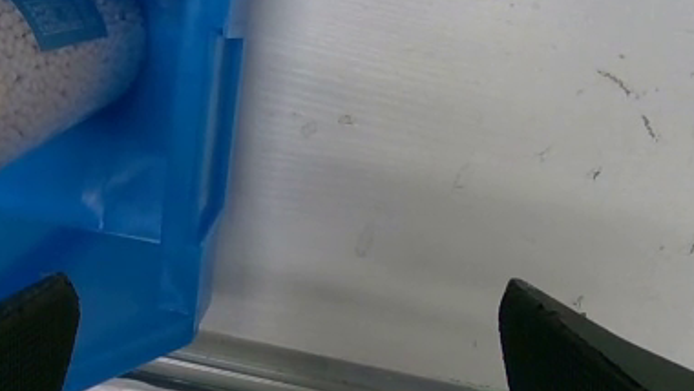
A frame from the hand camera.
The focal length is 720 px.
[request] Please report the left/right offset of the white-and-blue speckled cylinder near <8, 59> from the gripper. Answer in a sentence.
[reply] The lateral shift required before the jaws line up with the white-and-blue speckled cylinder near <8, 59> is 2.8 in left.
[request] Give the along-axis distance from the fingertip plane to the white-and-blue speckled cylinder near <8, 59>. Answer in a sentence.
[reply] For the fingertips to be even with the white-and-blue speckled cylinder near <8, 59>, the arm must advance 2.3 in.
